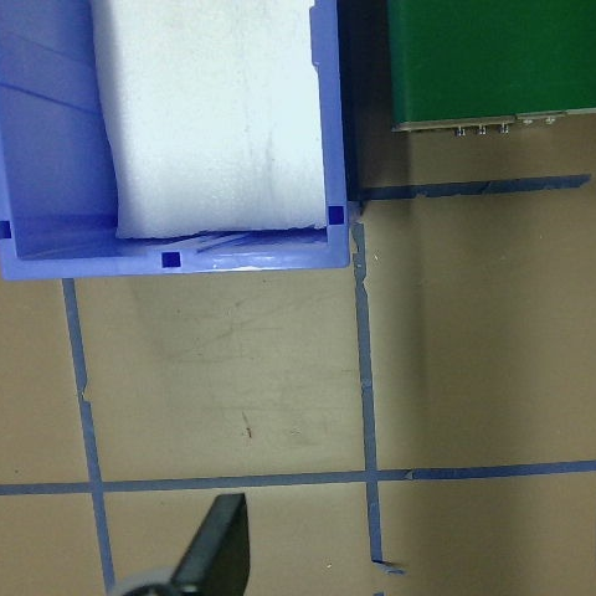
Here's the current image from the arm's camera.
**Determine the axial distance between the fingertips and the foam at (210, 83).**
27.5cm

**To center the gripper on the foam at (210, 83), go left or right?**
left

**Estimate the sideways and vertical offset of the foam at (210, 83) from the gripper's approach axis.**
13.3cm left / 18.3cm up

